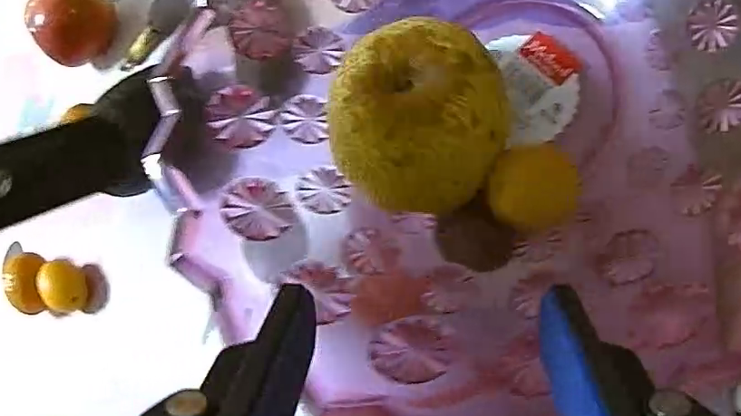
### For the yellow-green round fruit at 418,113 and the small brown fruit at 474,237, whose distance to the camera is larger?
small brown fruit

### Determine the physical width of the small orange citrus. [millimeters]
35

